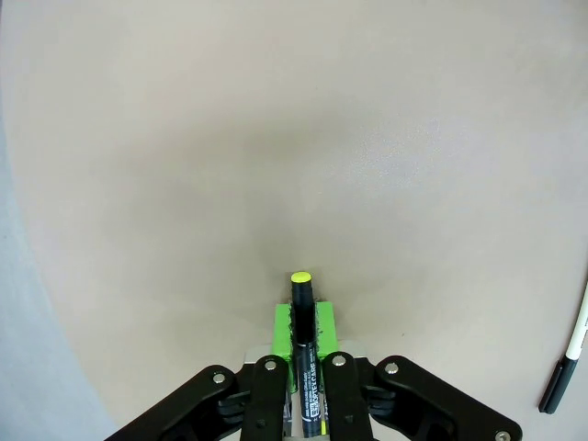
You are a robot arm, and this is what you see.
Can you tell me whether the spot at [161, 390] or the spot at [484, 35] is closer to the camera?
Answer: spot at [484, 35]
8.7 cm: is the spot at [132, 181] farther than that from the camera?
Answer: Yep
What depth does the camera see the spot at [511, 344] at? (in cm)
Answer: 16.1
Quick one: depth of the spot at [356, 197]? (in cm)
Answer: 14.8
